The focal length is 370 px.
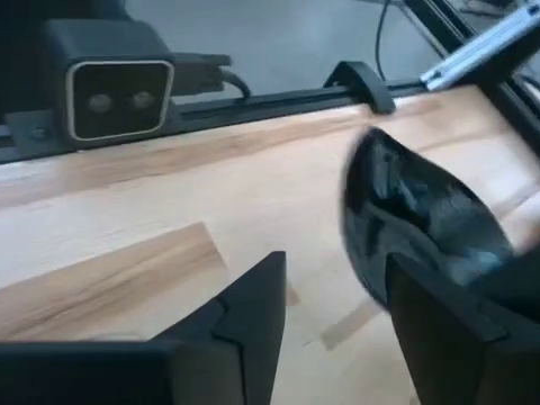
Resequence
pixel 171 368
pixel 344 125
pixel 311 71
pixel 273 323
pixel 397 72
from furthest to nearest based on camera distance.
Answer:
pixel 397 72, pixel 311 71, pixel 344 125, pixel 273 323, pixel 171 368

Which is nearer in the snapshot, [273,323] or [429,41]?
[273,323]

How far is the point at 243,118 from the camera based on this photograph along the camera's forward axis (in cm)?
23.9

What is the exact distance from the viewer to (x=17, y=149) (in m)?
0.17

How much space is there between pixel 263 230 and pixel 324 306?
0.171 ft

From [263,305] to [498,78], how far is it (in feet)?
1.57

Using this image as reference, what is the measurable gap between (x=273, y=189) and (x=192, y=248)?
0.205 ft

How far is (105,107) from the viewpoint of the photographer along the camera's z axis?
0.17m

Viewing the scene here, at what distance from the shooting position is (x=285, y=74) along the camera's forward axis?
28.6 centimetres

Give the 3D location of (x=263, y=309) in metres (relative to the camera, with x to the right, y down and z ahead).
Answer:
(-0.001, 0.022, 0.074)

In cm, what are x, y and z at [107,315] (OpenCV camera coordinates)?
(-6.5, 4.5, 15.1)

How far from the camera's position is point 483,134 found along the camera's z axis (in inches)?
14.62

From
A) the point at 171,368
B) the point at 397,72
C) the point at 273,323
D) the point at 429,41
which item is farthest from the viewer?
the point at 429,41

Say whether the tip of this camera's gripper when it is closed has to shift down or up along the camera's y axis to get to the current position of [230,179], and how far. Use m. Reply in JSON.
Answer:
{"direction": "up", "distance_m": 0.033}

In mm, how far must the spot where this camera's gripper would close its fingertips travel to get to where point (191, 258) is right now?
90

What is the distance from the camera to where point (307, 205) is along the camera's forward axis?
0.22 meters

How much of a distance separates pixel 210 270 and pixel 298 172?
8.9 centimetres

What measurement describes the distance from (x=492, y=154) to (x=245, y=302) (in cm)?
37.2

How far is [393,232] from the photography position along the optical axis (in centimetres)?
14.8

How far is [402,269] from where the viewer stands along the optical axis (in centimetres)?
8.9

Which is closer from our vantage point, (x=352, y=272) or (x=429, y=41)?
(x=352, y=272)

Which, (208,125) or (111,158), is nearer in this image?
(111,158)

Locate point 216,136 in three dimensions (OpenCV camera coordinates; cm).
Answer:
(-3.1, -3.9, 22.3)

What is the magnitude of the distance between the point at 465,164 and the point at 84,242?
30.8 cm

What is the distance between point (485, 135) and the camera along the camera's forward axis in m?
0.37

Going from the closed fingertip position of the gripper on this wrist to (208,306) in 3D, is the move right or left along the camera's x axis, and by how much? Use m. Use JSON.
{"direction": "left", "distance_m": 0.032}

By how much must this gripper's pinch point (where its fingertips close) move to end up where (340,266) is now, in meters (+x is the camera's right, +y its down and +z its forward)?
(0.020, 0.017, 0.099)
